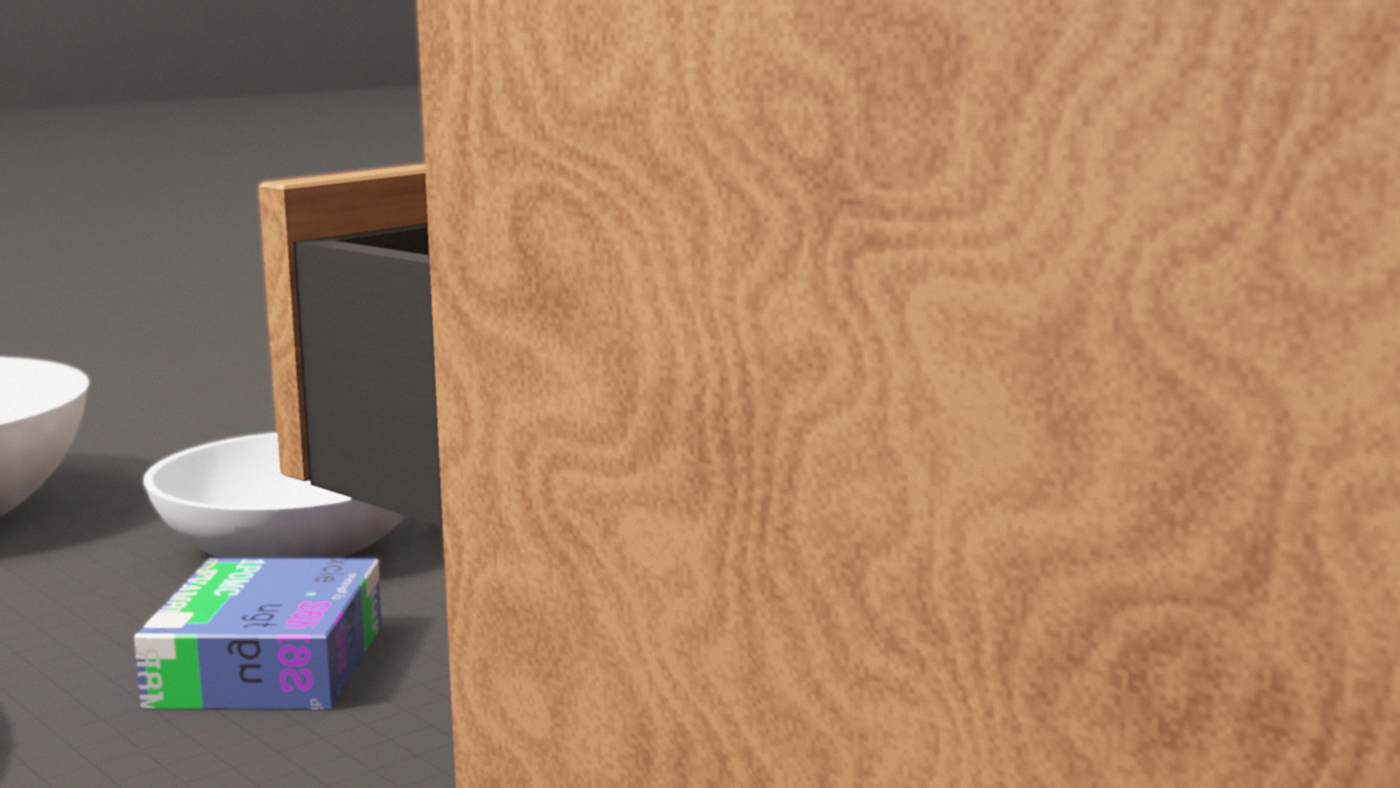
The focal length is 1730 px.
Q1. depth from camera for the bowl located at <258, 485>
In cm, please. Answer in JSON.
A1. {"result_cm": 85.1}

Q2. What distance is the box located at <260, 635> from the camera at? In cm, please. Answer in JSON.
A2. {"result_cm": 62.8}

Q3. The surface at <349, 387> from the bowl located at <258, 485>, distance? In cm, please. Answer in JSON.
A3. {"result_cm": 38.8}

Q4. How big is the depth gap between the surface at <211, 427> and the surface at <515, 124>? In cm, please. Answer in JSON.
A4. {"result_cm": 64.6}

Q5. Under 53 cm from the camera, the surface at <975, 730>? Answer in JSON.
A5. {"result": true}

